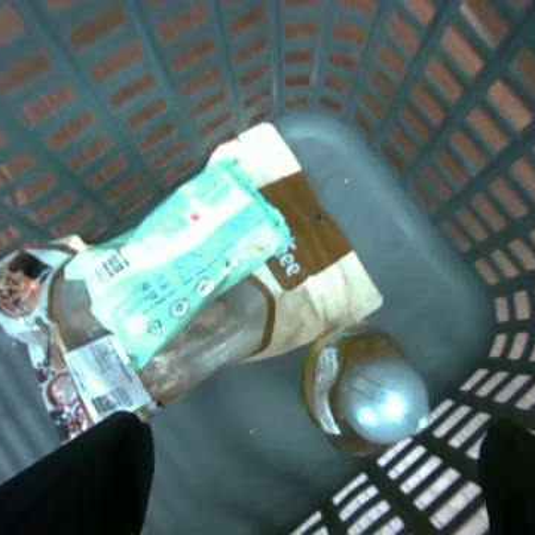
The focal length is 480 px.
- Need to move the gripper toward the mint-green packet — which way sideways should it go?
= left
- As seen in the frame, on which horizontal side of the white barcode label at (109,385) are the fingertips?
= right
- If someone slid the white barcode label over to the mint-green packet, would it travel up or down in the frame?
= up
